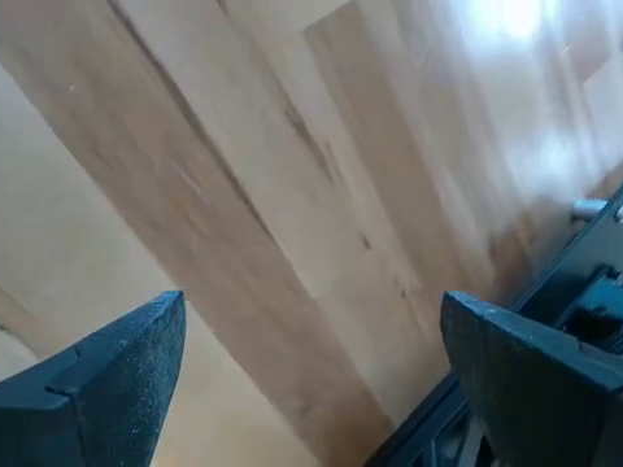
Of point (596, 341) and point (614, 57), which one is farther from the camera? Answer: That's point (614, 57).
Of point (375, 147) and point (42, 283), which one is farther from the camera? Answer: That's point (375, 147).
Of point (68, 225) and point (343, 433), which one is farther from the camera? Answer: That's point (343, 433).
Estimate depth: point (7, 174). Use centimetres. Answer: That's 12.8 cm.
